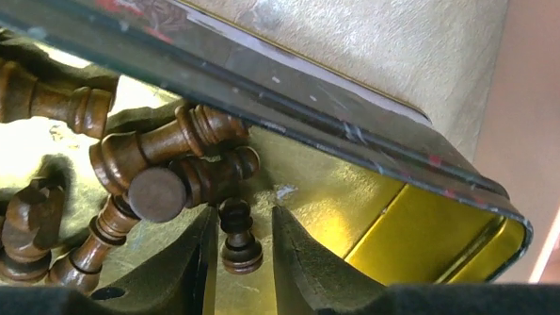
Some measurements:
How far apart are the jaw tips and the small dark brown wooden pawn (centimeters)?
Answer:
1.1 centimetres
